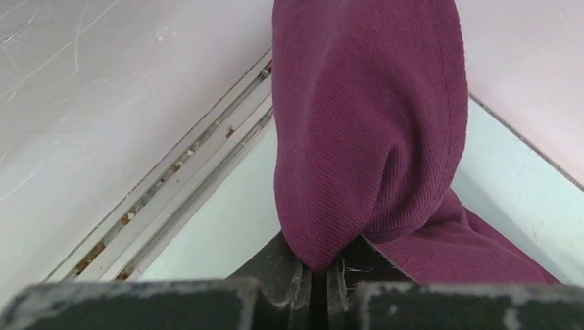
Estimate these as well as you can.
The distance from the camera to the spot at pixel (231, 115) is 0.45 m.
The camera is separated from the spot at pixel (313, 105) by 0.10 m.
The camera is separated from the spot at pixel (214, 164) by 0.42 m.
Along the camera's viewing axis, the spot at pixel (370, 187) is 0.10 m out.
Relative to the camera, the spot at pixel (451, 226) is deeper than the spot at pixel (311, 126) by 0.10 m.
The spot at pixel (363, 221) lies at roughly 0.10 m from the camera.
